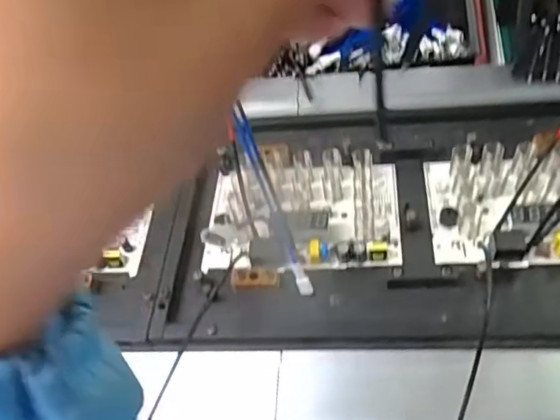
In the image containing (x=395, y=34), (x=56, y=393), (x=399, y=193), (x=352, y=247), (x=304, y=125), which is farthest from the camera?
(x=395, y=34)

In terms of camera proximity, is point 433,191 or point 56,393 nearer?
point 56,393

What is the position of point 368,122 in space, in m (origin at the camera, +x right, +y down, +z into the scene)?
(0.072, -0.071, 0.429)

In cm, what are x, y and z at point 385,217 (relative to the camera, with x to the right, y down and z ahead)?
(7.5, 0.5, 37.3)

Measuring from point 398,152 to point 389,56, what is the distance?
143 millimetres

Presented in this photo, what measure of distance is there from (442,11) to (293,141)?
22.4 cm

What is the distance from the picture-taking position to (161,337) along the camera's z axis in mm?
334

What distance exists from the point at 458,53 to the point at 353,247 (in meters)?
0.26

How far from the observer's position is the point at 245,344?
0.32 meters

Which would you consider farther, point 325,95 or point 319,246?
point 325,95

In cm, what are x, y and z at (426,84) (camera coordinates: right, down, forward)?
(12.3, -10.6, 44.1)

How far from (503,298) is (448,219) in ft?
0.22

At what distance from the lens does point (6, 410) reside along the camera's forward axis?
0.325ft

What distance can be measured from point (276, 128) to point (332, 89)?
0.06m

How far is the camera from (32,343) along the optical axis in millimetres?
105

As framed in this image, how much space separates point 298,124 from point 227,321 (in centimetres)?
18.2

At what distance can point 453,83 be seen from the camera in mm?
430

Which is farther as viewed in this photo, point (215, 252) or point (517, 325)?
point (215, 252)

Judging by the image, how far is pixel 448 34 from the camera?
504 mm

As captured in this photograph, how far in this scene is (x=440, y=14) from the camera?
0.52m

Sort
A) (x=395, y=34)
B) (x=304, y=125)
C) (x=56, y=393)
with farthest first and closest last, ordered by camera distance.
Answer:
1. (x=395, y=34)
2. (x=304, y=125)
3. (x=56, y=393)

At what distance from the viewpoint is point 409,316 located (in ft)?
1.08

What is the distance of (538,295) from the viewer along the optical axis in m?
0.32
